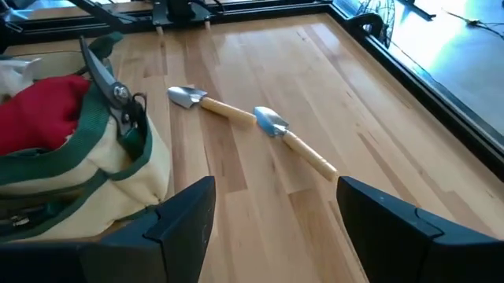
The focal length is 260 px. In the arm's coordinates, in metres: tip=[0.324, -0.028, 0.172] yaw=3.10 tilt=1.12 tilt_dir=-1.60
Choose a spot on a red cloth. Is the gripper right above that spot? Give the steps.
Red cloth: at (39, 114)
Where the gripper would land: below the image
Offset right in the image ≈ -0.167 m
Offset up in the image ≈ 0.077 m
Image right, in the arm's axes = (cos(yaw), sin(yaw)) = (cos(3.10), sin(3.10)) = (-0.999, 0.042)
Image up, in the arm's axes = (-sin(yaw), cos(yaw)) = (-0.042, -0.999)
Move = offset right × image right + offset up × image up = -0.167 × (-0.999, 0.042) + 0.077 × (-0.042, -0.999) = (0.164, -0.084) m
Goal = tip + move = (0.324, -0.028) + (0.164, -0.084) = (0.488, -0.112) m
Length of the move = √(0.164² + (-0.084)²) = 0.184 m
Lined up (within 0.02 m)? 0.184 ≥ 0.02, so no
